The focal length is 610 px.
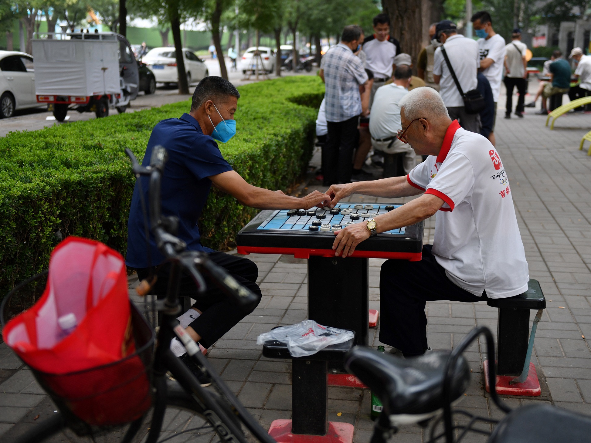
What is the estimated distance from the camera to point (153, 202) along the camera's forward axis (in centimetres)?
184

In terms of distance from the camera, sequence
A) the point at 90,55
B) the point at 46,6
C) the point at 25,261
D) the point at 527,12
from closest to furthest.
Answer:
the point at 25,261 < the point at 90,55 < the point at 46,6 < the point at 527,12

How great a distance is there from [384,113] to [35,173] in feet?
16.1

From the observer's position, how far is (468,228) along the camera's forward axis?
10.9 ft

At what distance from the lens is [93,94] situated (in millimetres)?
14844

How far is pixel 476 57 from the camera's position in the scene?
28.0ft

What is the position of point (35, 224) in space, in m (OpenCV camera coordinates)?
(-1.73, 0.02, 4.11)

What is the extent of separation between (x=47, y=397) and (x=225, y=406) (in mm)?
1699

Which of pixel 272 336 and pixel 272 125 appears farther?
pixel 272 125

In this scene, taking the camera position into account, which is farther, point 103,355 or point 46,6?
point 46,6

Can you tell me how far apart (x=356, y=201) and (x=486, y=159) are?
4.82 meters

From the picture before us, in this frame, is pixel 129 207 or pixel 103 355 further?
pixel 129 207

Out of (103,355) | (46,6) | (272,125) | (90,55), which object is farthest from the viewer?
(46,6)

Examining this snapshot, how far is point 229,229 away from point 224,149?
0.81 m

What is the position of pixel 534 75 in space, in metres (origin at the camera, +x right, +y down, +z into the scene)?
(14.60, -8.92, 37.01)

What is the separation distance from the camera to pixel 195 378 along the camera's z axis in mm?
2210

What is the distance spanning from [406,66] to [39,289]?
5675 millimetres

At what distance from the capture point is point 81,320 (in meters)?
1.80

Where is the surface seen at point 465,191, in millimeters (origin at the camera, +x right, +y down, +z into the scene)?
(882, -159, 3152)

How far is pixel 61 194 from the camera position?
14.2ft

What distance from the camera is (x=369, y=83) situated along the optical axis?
29.7ft

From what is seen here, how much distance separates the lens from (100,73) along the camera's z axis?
15084 millimetres

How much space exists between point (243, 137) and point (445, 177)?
4.15m
